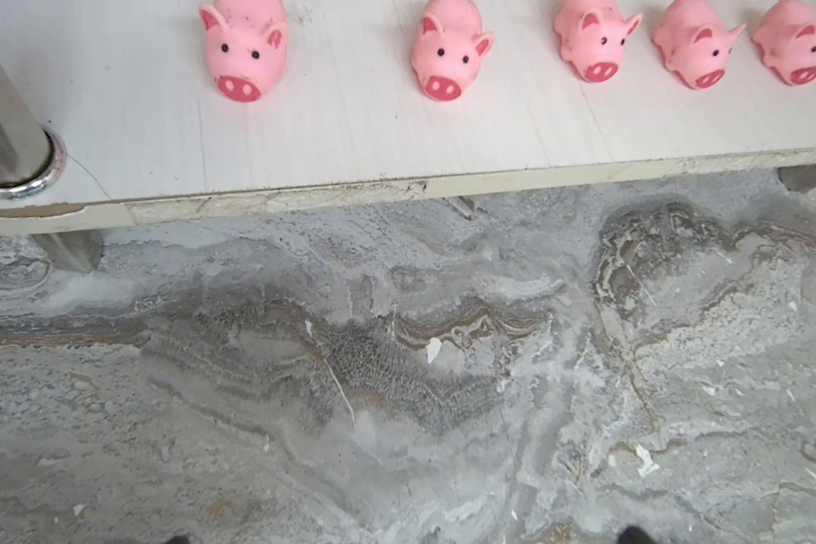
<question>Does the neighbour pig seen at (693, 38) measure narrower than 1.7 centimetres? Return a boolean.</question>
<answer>False</answer>
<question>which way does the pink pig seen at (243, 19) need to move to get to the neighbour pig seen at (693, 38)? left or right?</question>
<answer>Right.</answer>
